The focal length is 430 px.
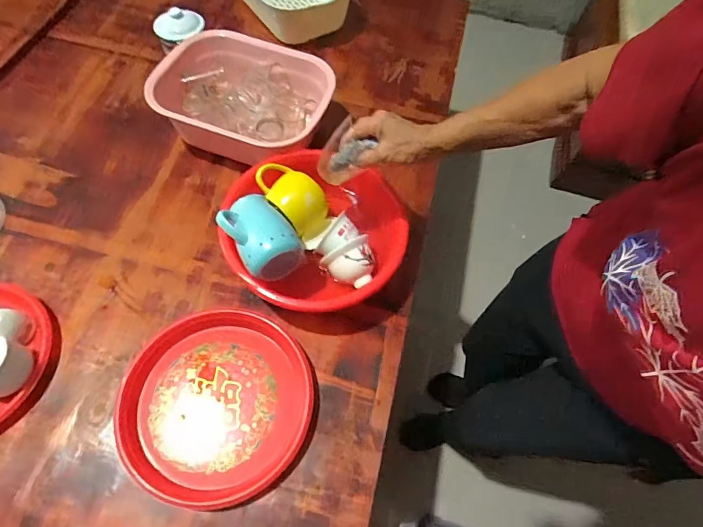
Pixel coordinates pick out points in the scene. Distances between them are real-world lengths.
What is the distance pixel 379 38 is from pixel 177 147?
1.864ft

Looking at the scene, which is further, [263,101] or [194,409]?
[263,101]

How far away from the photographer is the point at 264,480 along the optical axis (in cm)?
54.9

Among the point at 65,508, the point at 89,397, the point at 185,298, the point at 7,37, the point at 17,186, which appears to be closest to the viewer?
the point at 65,508

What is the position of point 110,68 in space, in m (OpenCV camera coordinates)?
(-0.510, -0.411, 0.902)

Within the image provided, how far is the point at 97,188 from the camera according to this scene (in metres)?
0.75

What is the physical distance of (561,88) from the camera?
42.2 cm

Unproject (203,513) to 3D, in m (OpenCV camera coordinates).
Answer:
(-0.184, 0.312, 0.533)

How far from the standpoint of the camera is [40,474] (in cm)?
54.1

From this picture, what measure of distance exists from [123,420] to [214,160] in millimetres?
458

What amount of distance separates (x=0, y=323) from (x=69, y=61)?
0.57m

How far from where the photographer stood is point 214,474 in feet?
1.82

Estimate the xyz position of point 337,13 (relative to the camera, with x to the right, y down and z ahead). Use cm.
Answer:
(-2.9, -52.0, 89.0)

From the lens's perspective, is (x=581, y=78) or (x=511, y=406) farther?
(x=511, y=406)

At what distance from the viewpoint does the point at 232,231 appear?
0.57 m

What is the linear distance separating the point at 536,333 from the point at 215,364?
478 millimetres

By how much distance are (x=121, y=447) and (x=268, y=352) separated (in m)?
0.22

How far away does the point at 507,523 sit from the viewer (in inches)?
38.40

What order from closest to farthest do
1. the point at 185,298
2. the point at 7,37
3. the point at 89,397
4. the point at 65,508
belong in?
the point at 65,508, the point at 89,397, the point at 185,298, the point at 7,37

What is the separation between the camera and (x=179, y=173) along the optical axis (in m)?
0.77

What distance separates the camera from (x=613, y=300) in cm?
33.7

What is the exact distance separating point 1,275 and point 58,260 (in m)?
0.08
